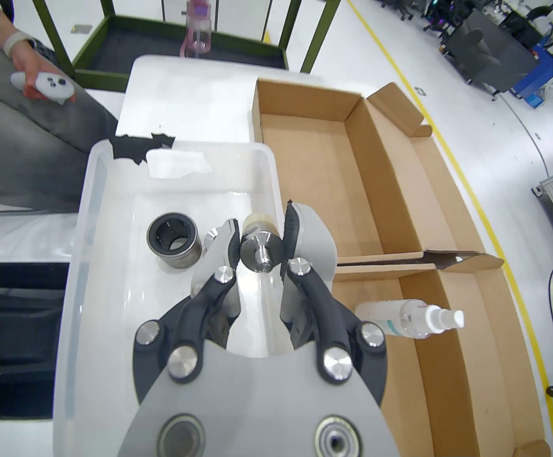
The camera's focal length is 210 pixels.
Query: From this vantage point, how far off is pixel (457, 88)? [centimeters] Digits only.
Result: 223.9
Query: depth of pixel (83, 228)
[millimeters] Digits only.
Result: 183
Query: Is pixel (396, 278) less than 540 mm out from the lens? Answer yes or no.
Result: yes
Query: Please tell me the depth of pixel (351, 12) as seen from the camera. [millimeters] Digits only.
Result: 2364
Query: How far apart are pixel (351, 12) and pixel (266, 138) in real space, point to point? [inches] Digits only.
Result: 131.2
